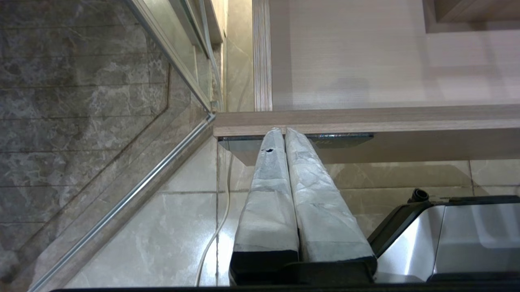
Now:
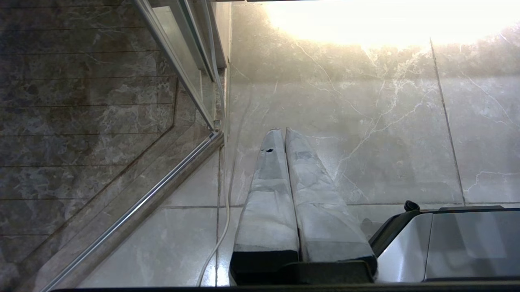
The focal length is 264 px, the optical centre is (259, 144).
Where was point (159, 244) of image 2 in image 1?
[158, 230]
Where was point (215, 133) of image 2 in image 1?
[212, 115]
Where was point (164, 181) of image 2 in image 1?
[160, 167]
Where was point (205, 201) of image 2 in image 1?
[204, 187]
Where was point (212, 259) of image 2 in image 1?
[213, 244]
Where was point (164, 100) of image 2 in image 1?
[157, 79]
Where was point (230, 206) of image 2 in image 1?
[230, 191]
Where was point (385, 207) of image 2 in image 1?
[390, 190]
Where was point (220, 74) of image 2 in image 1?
[216, 50]
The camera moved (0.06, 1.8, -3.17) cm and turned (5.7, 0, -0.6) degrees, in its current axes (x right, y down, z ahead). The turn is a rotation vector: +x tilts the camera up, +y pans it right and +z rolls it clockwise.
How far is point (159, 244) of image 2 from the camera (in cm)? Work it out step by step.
Match in image 1: (158, 230)
Lens distortion: small
With the camera's turn undone = (158, 230) rotated by (-5.7, 0, 0.6) degrees = (153, 259)
Disparity in y = 259 − 244 = 15 px
Pixels from centre = 259 − 144 = 115 px
Depth = (focal length × move down − pixels from centre × move ahead) / disparity = (264 × 1.8 − 115 × (-3.17)) / 15 = (475.2 − (-364.55)) / 15 = 839.75 / 15 = 56.0 cm
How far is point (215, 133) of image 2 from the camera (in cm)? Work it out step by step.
Match in image 1: (212, 115)
Lens distortion: small
With the camera's turn undone = (212, 115) rotated by (-5.7, 0, 0.6) degrees = (212, 141)
Disparity in y = 141 − 133 = 8 px, too small to triangulate
Estimated depth ≈ 59.7 cm
